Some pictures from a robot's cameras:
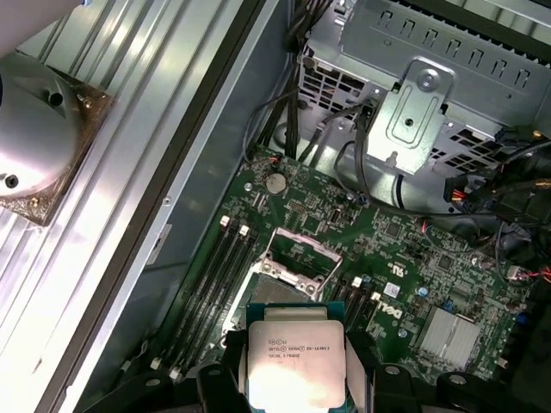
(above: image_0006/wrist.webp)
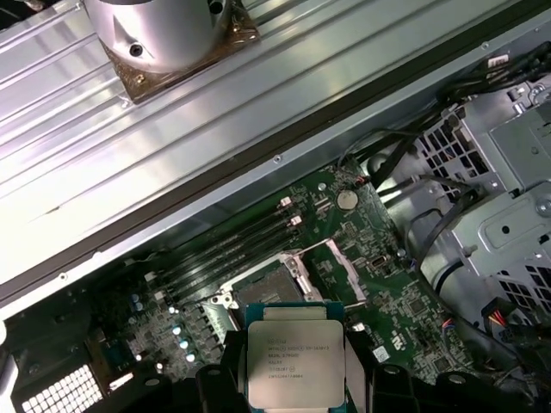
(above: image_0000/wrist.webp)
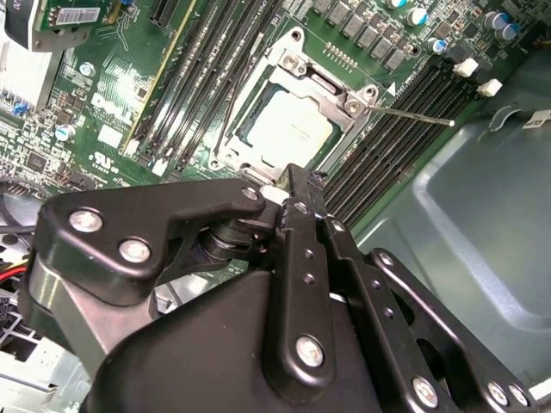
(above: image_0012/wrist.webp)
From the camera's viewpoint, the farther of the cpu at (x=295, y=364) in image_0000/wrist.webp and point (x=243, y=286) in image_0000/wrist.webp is point (x=243, y=286) in image_0000/wrist.webp.
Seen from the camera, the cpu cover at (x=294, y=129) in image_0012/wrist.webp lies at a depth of 210 mm.
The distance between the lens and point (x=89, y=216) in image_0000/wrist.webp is 361 mm.
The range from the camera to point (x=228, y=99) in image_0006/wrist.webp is 193 mm.
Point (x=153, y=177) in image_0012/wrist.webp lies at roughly 236 mm from the camera.
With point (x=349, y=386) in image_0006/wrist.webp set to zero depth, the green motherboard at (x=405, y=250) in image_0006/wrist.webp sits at 191 mm.
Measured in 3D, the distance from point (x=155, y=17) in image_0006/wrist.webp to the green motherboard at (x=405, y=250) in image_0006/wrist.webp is 363 mm.
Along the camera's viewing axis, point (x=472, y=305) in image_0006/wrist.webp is 323 mm out.
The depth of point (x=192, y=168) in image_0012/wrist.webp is 232 mm.
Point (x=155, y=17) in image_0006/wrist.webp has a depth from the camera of 370 mm.
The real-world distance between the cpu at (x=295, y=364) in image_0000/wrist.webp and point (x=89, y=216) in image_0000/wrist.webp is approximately 305 mm.
